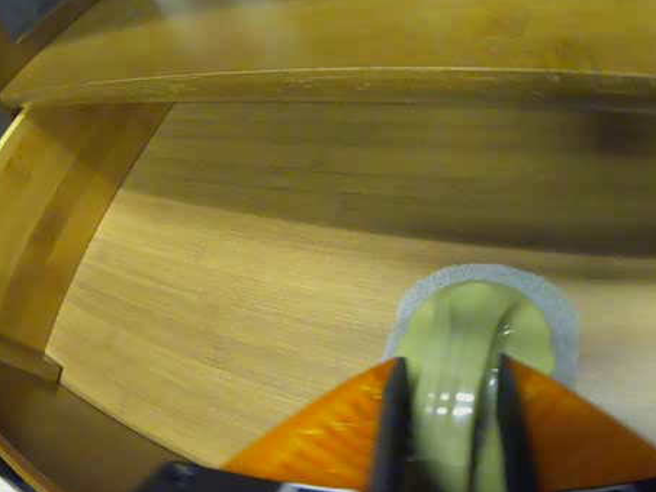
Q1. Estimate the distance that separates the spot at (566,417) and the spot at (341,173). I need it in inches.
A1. Approx. 7.4 inches.

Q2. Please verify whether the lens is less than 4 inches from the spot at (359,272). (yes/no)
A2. No.

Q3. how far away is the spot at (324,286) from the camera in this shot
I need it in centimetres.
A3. Approx. 22.1 centimetres.

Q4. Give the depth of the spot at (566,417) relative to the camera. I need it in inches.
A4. Approx. 3.8 inches.

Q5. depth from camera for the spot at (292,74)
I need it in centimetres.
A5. Approx. 13.1 centimetres.

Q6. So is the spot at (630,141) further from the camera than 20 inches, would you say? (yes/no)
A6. No.

